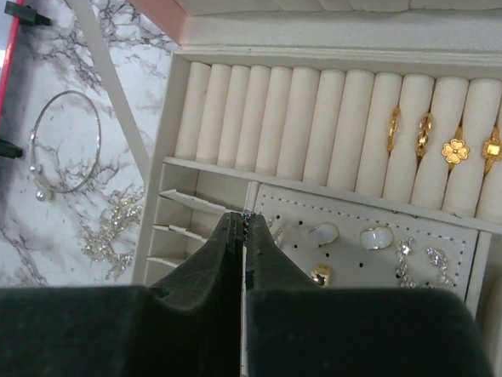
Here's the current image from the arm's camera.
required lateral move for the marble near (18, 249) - left
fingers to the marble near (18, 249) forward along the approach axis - 12.1 cm
